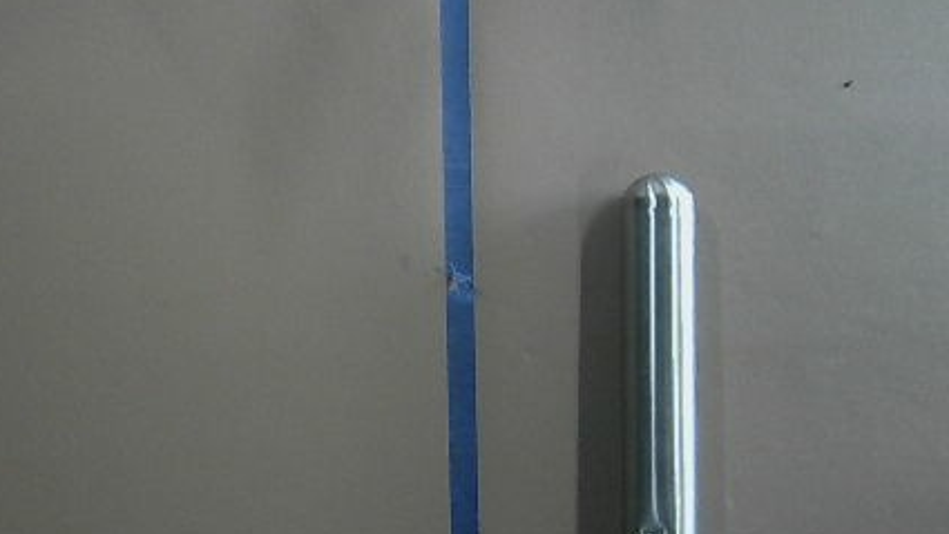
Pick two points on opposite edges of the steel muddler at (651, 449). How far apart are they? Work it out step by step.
Real size ≈ 2.3 cm
Endpoints: (626, 449), (695, 449)
Apparent size = 695 − 626 = 69 px
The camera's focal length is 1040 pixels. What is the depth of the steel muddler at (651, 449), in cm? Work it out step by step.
Distance = focal length × real size / apparent size = 1040 × 2.3 / 69 = 34.7 cm
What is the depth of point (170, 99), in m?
0.366
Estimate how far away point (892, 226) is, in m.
0.362
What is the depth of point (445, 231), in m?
0.364
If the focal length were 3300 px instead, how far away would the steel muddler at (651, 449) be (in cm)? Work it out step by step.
Distance = focal length × real size / apparent size = 3300 × 2.3 / 69 = 110.0 cm
